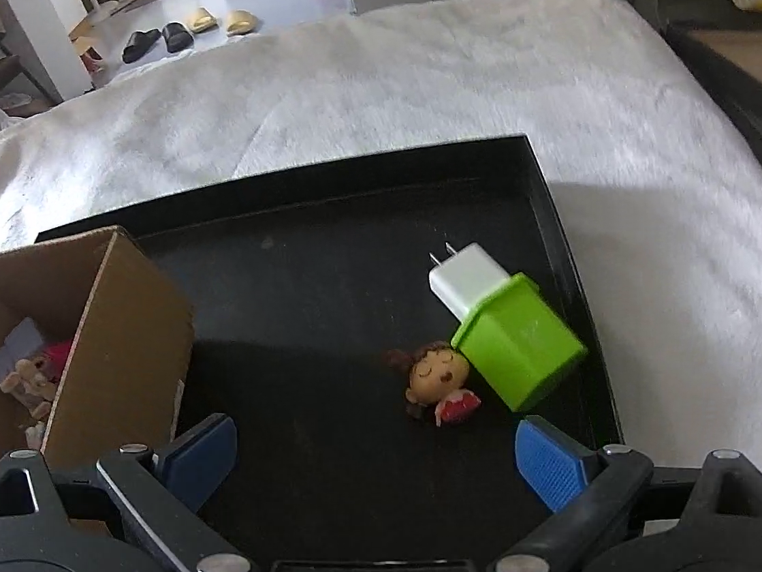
Q: If I'm looking through this camera, how far away is the shallow black tray, in millimetres? Tell me briefly.
A: Maybe 345 millimetres.
Q: Distance of the lime green plastic cube from the lens, in millimetres? Tell me briefly.
A: Around 223 millimetres.
Q: the lime green plastic cube broader than 20 millimetres
(Y/N)
A: Y
Q: Work out how far the white wall charger is from the camera's viewpoint. Measure in millimetres. Tell me briefly.
A: Roughly 281 millimetres from the viewpoint.
